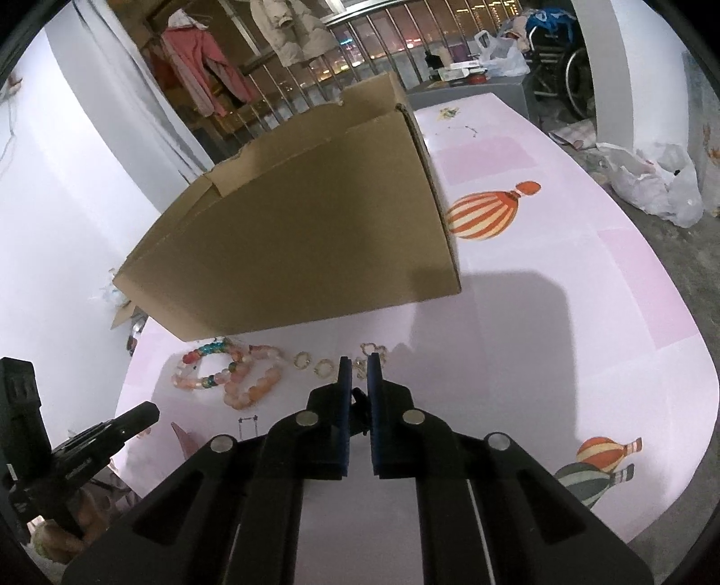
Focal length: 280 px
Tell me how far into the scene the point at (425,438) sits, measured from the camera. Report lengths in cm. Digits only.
7.3
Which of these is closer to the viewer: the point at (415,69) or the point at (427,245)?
point at (427,245)
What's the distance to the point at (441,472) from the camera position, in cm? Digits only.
6.0
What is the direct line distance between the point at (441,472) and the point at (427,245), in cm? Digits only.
10.5
